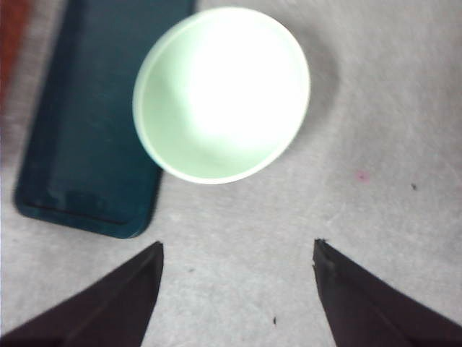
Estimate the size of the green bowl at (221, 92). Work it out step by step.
Actual size ≈ 14.1 cm
Edge pixels: (155, 160), (286, 29)
Apparent size = sqrt((286 - 155)^2 + (160 - 29)^2) = 185 px
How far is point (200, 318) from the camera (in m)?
0.281
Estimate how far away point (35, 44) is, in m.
0.369
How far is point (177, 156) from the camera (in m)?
0.274
